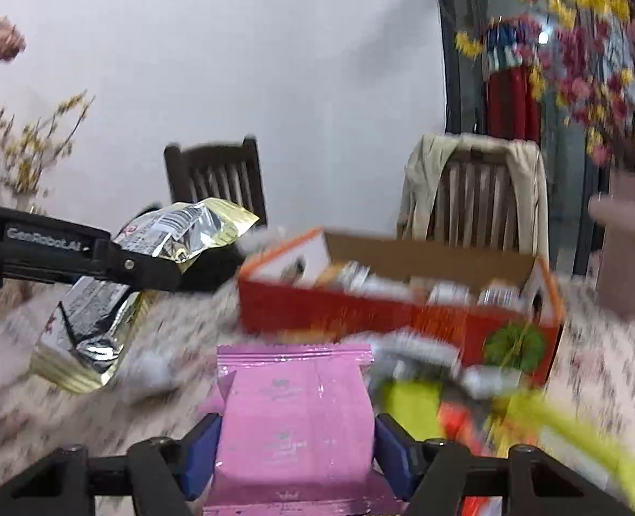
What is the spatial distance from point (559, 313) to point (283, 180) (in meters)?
1.410

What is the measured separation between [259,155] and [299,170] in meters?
0.323

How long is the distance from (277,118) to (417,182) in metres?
0.597

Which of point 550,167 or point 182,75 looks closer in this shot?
point 182,75

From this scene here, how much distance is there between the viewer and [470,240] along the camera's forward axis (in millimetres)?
1366

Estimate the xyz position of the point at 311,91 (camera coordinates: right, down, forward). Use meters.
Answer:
(-0.019, -0.791, 1.787)

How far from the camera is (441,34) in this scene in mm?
1731

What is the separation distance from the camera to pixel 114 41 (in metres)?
0.802

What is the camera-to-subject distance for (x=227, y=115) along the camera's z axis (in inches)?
49.54

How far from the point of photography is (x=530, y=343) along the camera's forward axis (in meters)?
0.309

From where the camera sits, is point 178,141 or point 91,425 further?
point 178,141

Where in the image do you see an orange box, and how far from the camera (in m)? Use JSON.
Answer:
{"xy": [383, 310], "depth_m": 0.359}

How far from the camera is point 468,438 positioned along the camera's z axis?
223mm

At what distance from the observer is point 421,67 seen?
179.3cm

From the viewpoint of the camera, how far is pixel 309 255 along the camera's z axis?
56.7 cm

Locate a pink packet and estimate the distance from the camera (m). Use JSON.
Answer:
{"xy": [297, 414], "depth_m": 0.124}

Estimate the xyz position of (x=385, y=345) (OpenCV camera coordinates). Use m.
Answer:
(0.055, 0.070, 0.315)

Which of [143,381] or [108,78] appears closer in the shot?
[143,381]

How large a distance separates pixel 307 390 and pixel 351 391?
0.052 feet
